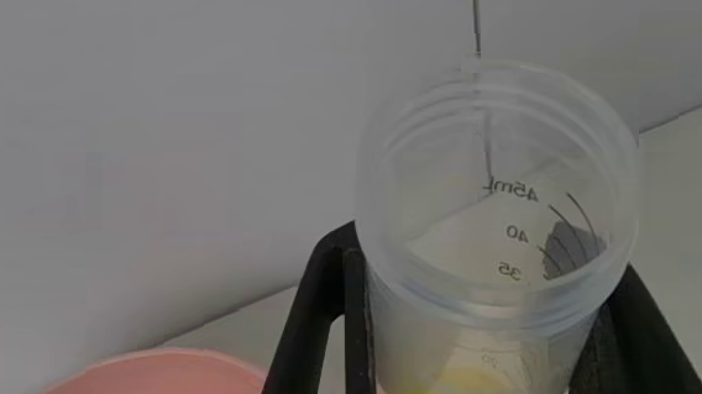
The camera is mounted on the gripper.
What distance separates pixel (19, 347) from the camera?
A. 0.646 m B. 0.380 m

B.

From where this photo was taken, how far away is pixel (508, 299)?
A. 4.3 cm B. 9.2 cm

B.

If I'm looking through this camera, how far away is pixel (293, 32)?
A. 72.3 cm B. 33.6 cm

B.

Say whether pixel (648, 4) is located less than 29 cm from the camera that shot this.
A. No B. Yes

A.

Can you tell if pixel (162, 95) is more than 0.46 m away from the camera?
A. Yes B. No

B.

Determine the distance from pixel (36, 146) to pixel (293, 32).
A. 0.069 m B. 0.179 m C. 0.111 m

C.

